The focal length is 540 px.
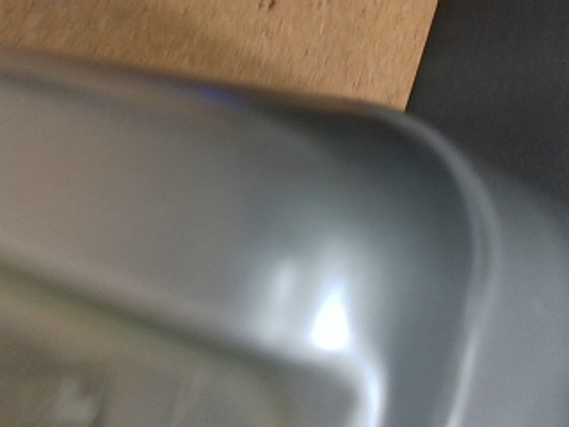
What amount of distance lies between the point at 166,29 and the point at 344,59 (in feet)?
0.461

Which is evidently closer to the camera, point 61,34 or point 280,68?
point 61,34

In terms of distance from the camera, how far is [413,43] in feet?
1.424

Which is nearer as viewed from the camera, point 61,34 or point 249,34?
point 61,34

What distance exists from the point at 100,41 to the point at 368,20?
203mm

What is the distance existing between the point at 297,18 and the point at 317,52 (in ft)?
0.090

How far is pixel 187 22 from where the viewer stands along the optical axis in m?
0.297

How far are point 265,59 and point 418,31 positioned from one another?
16.0cm

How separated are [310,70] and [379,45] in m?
0.074

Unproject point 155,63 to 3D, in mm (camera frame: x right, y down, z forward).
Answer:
(-73, -78, 289)

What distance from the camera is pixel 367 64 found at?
1.320ft

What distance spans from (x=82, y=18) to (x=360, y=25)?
19.9 centimetres

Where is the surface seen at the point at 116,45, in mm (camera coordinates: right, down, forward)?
(-88, -82, 272)

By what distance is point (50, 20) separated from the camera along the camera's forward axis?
0.251m

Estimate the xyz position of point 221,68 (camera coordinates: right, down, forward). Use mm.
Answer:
(-42, -83, 317)

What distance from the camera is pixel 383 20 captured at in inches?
15.89

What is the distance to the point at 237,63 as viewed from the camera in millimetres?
324

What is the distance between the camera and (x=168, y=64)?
29.4 centimetres

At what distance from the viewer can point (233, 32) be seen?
318 mm

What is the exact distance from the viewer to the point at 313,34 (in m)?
0.361
